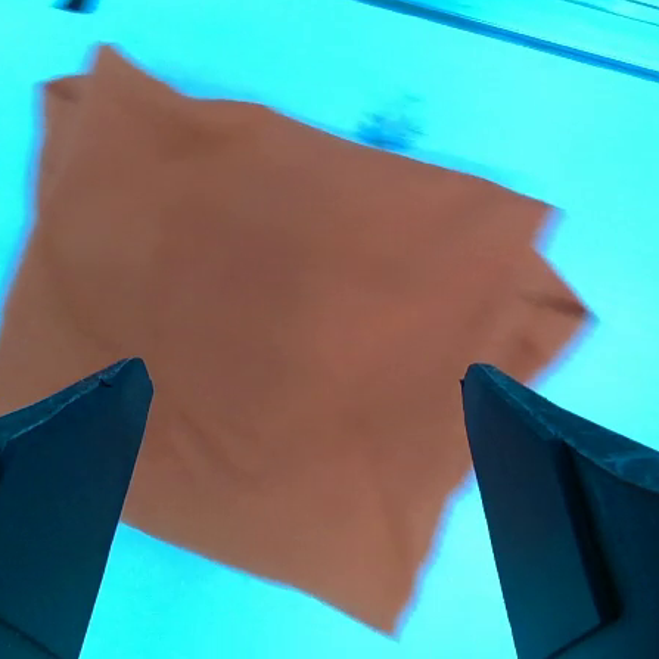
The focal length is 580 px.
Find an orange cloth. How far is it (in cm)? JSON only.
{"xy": [307, 283], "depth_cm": 27.8}
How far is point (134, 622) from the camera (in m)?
0.299
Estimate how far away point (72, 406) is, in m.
0.110
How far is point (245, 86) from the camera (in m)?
0.274
